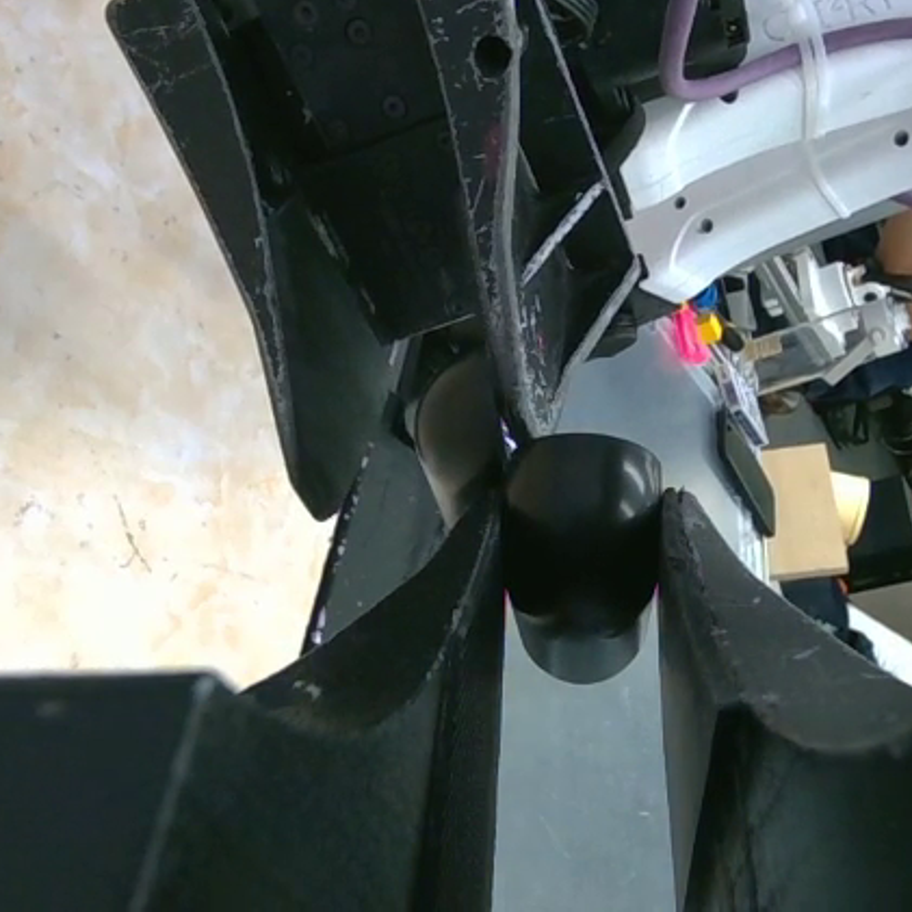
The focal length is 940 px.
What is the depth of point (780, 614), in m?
0.10
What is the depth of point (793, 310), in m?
1.45
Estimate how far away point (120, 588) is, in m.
0.34
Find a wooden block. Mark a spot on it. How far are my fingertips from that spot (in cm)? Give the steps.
Where the fingertips would meet: pixel (587, 514), depth ≈ 14.9 cm
Wooden block: pixel (804, 544), depth ≈ 289.5 cm
Forward = object depth - fingertip depth = 289.5 - 14.9 = 274.6 cm
Right of the fingertips ≈ 67.2 cm
Down from the fingertips ≈ 45.2 cm
Straight-line distance = √(forward² + right² + down²) = √(274.6² + 67.2² + 45.2²) = 286.3 cm
